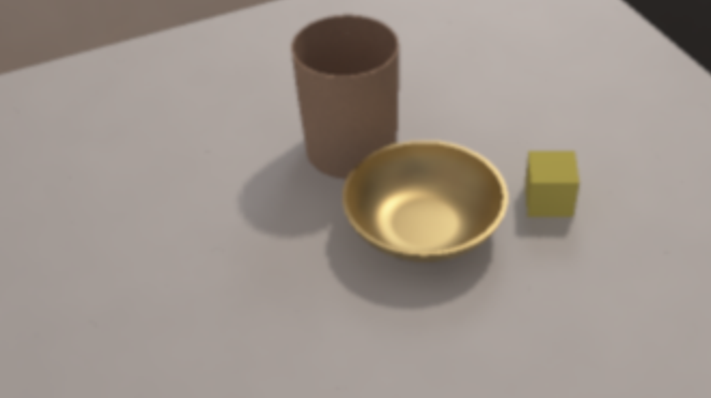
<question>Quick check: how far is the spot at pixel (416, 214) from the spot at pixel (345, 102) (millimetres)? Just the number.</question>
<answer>114</answer>
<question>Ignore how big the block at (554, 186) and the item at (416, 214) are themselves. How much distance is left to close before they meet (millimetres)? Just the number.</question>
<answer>21</answer>
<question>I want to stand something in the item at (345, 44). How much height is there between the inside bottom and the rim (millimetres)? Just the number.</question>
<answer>107</answer>
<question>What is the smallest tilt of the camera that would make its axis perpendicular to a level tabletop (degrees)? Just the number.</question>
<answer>46</answer>
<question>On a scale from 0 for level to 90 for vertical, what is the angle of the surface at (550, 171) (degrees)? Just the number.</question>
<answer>1</answer>
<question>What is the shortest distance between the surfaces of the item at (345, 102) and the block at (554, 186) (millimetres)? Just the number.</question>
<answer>121</answer>
